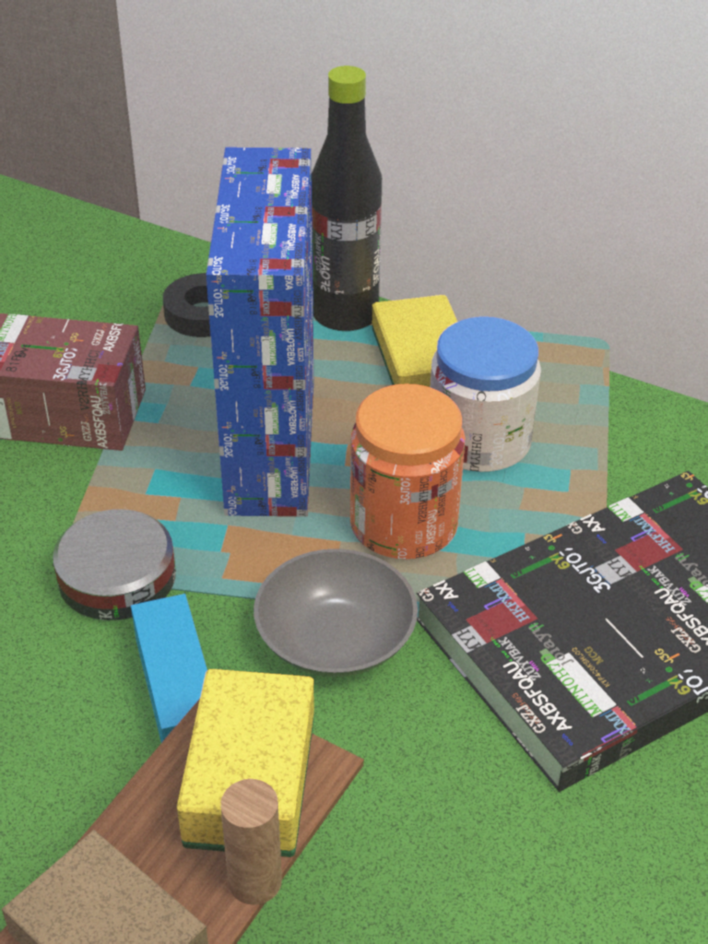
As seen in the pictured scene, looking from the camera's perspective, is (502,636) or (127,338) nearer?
(502,636)

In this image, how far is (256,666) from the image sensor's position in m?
0.972

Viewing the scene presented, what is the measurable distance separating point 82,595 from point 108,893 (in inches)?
11.35

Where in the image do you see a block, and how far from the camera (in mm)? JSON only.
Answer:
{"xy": [169, 658], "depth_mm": 930}

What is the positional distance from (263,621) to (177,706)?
97mm

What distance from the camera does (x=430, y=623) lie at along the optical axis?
989mm

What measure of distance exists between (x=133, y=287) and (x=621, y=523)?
519 millimetres

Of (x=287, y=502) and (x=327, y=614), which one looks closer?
(x=327, y=614)

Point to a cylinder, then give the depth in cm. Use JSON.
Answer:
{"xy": [252, 841], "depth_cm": 71.6}

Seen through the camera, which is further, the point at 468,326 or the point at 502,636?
the point at 468,326

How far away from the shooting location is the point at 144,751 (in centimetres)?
92.0

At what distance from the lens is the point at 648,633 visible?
96.2 cm

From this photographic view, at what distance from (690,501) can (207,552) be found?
363 millimetres

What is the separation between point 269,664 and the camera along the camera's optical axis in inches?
38.36

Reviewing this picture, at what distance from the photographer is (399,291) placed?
64.02 inches

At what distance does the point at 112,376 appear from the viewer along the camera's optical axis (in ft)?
3.580

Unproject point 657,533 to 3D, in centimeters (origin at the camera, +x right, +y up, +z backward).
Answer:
(22.3, -4.5, -103.2)

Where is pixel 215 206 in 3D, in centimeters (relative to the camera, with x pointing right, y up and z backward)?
(-16.6, 31.8, -168.4)

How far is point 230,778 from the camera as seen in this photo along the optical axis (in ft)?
2.527
